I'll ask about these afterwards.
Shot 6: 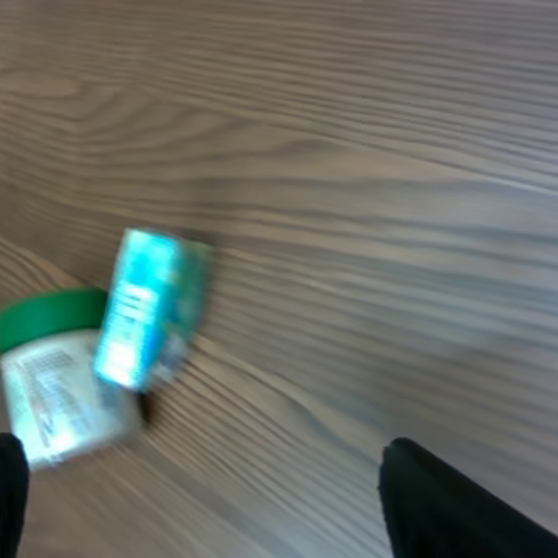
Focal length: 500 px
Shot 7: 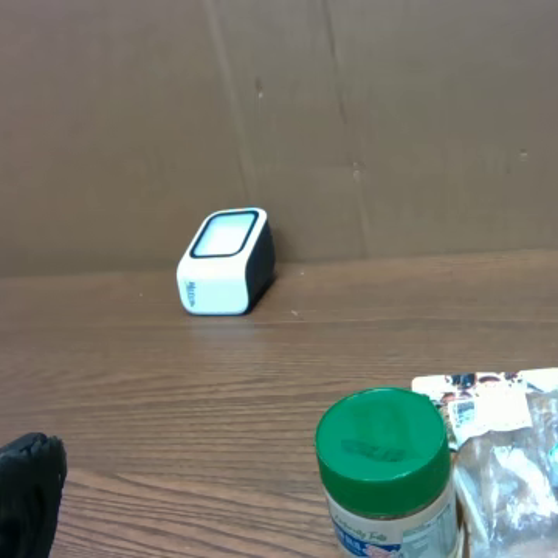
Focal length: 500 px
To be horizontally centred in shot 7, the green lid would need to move left.
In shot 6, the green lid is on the left.
